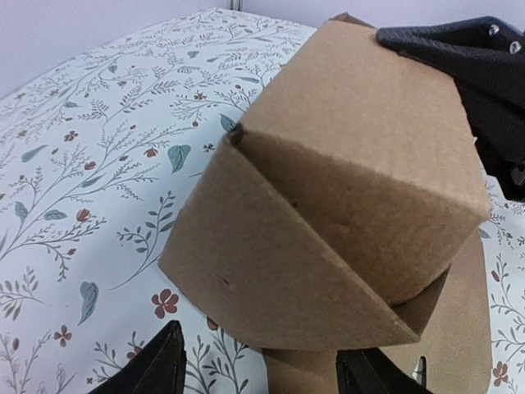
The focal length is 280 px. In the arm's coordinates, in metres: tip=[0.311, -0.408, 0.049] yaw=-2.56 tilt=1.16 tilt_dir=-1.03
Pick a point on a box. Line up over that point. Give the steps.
Box: pixel (329, 213)
Spot straight below the gripper: (255, 348)
Gap right in the picture ≈ 0.009 m
Gap up in the picture ≈ 0.012 m
Picture right, in the arm's axes = (cos(yaw), sin(yaw)) = (cos(-2.56), sin(-2.56)) = (-0.836, -0.549)
Picture up, in the arm's axes = (-sin(yaw), cos(yaw)) = (0.549, -0.836)
Move = gap right × picture right + gap up × picture up = 0.009 × (-0.836, -0.549) + 0.012 × (0.549, -0.836) = (-0.001, -0.015) m
New position = tip + move = (0.311, -0.408) + (-0.001, -0.015) = (0.310, -0.423) m
Distance to move = √((-0.001)² + (-0.015)²) = 0.015 m
Lined up before moving (within 0.02 m)? 0.015 < 0.02, so yes
